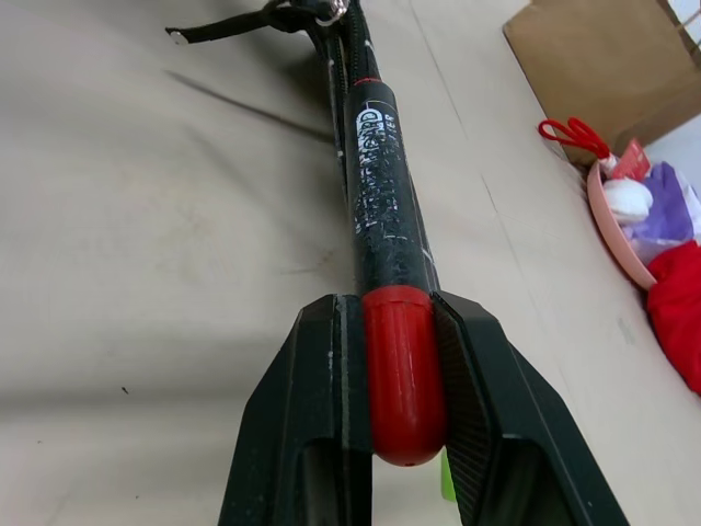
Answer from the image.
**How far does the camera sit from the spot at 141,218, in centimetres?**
17.7cm

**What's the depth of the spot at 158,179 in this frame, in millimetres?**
190mm

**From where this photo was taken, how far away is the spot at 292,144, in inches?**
9.8in

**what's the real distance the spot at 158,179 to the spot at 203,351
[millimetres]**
79mm

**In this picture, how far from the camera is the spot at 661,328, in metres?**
0.458m

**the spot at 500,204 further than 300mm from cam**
Yes

